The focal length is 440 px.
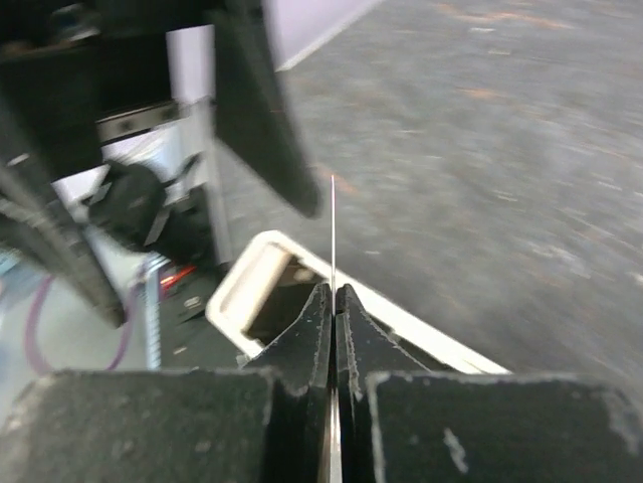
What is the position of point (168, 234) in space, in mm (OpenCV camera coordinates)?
(-174, -7, 502)

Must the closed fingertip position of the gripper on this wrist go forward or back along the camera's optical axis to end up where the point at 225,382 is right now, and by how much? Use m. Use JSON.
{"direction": "back", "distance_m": 0.116}

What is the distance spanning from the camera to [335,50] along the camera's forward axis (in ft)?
1.993

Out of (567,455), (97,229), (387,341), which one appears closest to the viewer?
(567,455)

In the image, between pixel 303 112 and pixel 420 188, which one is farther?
pixel 303 112

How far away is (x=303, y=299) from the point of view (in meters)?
0.418

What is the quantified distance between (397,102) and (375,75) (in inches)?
2.53

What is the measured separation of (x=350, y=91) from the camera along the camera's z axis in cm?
55.0

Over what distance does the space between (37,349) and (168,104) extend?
1.985 ft

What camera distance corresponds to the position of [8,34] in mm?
152

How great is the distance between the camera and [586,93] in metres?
0.378

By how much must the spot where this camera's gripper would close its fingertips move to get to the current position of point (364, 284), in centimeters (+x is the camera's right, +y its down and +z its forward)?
(3.6, 2.3, 26.0)

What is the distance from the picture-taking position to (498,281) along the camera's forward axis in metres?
0.344

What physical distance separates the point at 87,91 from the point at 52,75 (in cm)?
1.4

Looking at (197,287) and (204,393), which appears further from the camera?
(197,287)

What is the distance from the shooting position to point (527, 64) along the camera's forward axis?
1.393ft

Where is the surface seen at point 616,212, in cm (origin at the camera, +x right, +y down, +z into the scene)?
(22.5, -2.2, 32.0)

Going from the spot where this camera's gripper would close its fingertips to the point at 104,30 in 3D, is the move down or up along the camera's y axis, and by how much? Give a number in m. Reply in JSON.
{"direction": "up", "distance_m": 0.095}

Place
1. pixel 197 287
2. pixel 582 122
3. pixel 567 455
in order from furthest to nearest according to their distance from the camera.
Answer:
pixel 197 287 → pixel 582 122 → pixel 567 455

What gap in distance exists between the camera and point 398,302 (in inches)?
15.04

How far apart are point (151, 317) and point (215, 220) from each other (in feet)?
0.472

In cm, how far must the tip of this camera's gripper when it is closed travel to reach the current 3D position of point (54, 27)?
13.8

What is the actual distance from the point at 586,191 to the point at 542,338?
0.414 ft

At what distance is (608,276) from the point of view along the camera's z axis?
11.95 inches

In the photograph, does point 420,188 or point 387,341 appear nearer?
point 387,341

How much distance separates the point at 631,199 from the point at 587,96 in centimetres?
11.4

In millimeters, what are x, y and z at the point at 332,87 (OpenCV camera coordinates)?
(15, -203, 573)
